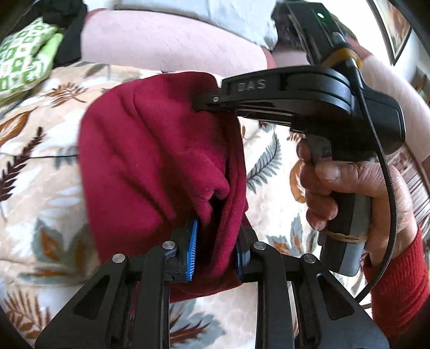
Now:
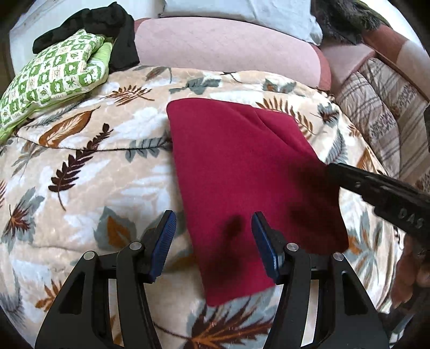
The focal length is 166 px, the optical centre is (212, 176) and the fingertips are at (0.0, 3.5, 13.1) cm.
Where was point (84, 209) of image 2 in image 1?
[21, 220]
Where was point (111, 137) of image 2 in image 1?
[44, 142]
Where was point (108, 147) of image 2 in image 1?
[39, 154]
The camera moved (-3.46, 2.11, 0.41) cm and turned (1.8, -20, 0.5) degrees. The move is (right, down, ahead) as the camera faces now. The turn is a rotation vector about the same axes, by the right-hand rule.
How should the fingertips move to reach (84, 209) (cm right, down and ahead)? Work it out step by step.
Match in image 1: (21, 220)
Lens distortion: too large to triangulate
Estimated depth ≈ 17.5 cm
Right of the camera ≈ -17.7 cm
Down from the camera ≈ 4.6 cm
From the fingertips = (right, down, depth) − fingertips = (-17.7, 4.6, 17.5) − (0.0, 3.5, 13.1) = (-17.7, 1.1, 4.4) cm
If I closed now, would that point be between the fingertips? no
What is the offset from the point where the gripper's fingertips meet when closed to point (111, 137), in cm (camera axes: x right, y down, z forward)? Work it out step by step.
Match in image 1: (44, 142)
Lens distortion: too large to triangulate
Estimated depth ≈ 24.6 cm
Right of the camera ≈ -17.6 cm
Down from the camera ≈ -6.8 cm
From the fingertips = (right, down, depth) − fingertips = (-17.6, -6.8, 24.6) − (0.0, 3.5, 13.1) = (-17.6, -10.3, 11.5) cm
If I closed now, would that point be between the fingertips? no
